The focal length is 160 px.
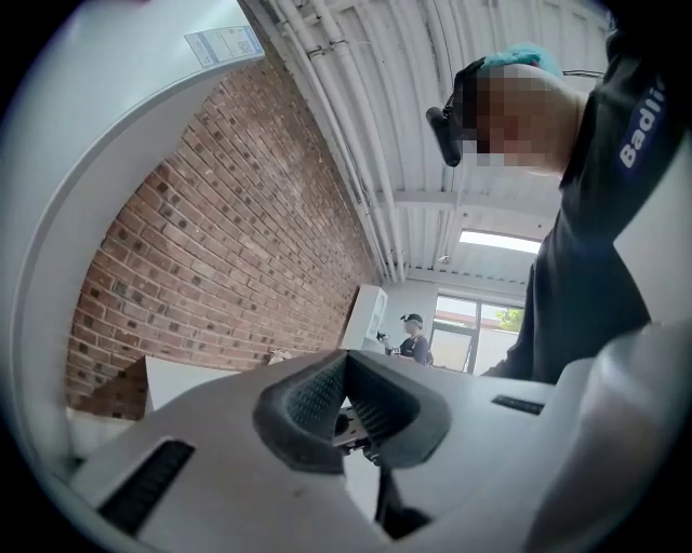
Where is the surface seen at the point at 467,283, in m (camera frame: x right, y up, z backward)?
(2.603, -0.212, -3.038)

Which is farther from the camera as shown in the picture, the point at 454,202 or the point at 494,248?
the point at 494,248

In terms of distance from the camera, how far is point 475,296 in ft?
9.919

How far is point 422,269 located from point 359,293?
200.0 cm

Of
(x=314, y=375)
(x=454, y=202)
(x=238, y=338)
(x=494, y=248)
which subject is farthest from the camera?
(x=494, y=248)

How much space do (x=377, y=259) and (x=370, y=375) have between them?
2.955 m

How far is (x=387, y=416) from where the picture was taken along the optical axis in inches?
2.65

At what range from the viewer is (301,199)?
1109 mm

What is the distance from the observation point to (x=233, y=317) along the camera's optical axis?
76.9cm

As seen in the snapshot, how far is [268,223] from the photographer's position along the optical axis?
0.899 m

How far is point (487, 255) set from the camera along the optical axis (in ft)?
7.801

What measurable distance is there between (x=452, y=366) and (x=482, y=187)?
3.230 m

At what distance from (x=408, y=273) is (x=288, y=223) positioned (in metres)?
3.112

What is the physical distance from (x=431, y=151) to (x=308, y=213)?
1419 mm

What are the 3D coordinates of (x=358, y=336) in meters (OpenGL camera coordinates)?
(0.152, -0.792, -1.974)

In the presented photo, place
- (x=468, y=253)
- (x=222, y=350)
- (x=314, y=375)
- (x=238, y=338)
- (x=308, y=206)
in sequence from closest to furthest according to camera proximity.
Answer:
(x=314, y=375), (x=222, y=350), (x=238, y=338), (x=308, y=206), (x=468, y=253)

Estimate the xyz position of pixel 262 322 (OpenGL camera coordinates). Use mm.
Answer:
(-534, -311, -949)

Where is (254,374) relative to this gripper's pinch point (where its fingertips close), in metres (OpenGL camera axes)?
(-0.055, 0.002, 0.040)

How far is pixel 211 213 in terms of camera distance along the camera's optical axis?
1.967ft

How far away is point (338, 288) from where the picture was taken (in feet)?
6.082

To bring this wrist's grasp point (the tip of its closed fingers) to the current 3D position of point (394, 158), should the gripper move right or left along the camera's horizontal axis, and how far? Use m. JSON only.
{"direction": "right", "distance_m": 0.521}

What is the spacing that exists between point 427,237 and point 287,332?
2.562 m

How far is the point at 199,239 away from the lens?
1.879 ft

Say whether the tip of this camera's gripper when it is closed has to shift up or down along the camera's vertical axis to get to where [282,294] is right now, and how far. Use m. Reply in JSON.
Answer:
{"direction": "down", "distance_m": 0.091}

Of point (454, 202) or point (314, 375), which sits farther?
point (454, 202)

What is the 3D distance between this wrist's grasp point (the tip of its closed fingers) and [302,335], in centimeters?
137.4

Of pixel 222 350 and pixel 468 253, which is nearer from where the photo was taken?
pixel 222 350
